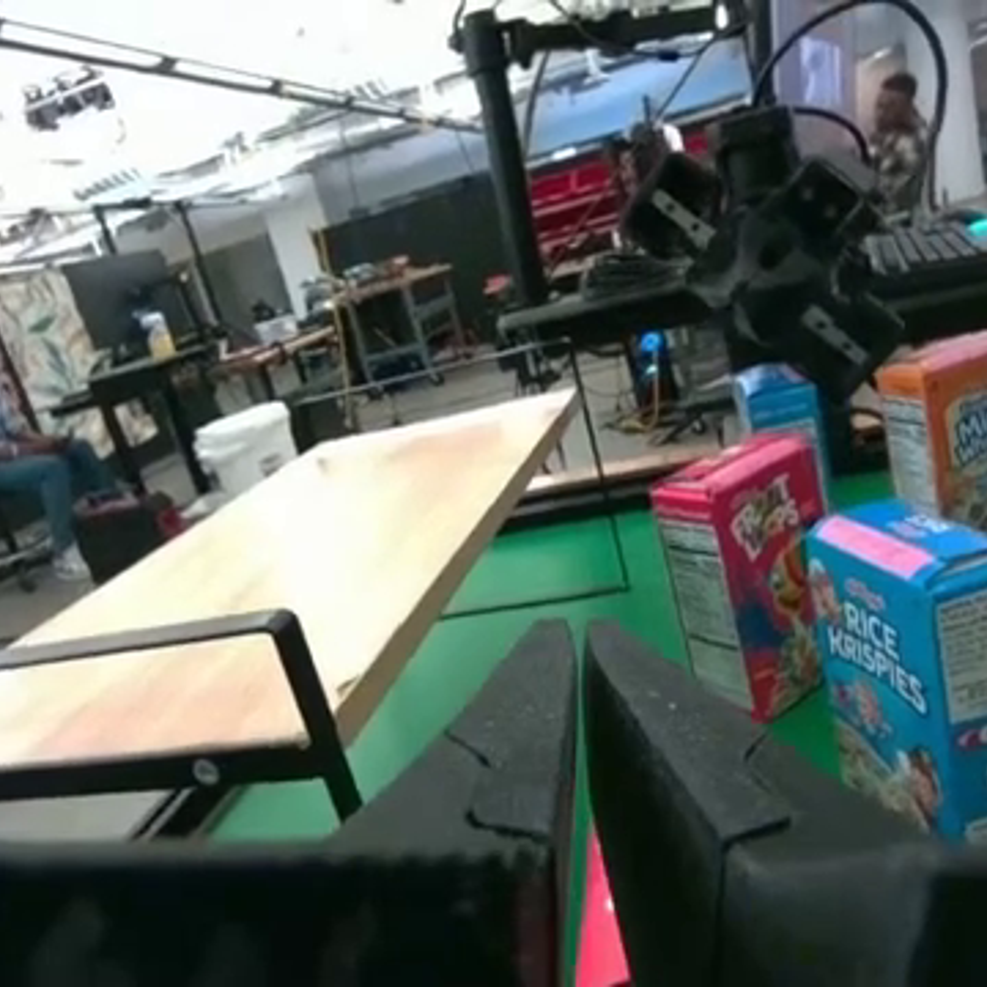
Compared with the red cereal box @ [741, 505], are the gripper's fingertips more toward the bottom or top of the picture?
The gripper's fingertips are nearer the bottom of the picture than the red cereal box @ [741, 505].
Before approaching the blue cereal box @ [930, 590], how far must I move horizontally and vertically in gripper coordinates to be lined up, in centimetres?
Move the gripper 12.2 centimetres to the right and 6.2 centimetres down.
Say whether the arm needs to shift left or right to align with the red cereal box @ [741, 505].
Right, as far as I can tell.
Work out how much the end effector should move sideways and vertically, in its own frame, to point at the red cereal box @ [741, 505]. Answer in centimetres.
In the gripper's frame, pointing the fingers straight at the red cereal box @ [741, 505] calls for a shift of 10.1 centimetres to the right and 8.5 centimetres down.
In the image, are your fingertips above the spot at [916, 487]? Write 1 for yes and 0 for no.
0.
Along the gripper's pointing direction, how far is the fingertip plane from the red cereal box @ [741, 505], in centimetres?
28.6 centimetres along the approach axis.
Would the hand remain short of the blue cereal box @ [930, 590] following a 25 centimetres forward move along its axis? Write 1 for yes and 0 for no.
0
